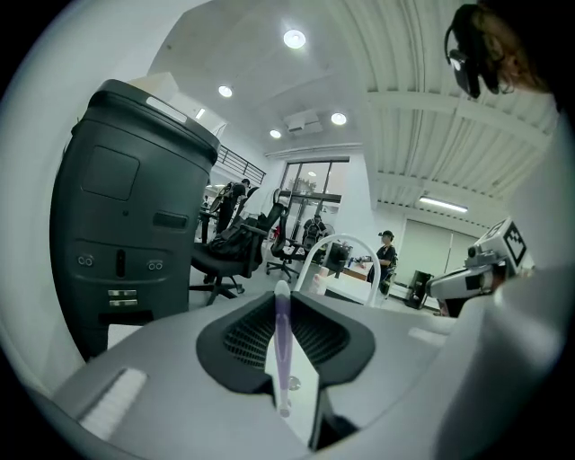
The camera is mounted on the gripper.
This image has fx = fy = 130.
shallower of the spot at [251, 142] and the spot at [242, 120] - the spot at [242, 120]
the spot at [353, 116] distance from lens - 3.50 m
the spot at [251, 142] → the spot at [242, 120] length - 1.14 m
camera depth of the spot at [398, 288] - 3.31 m
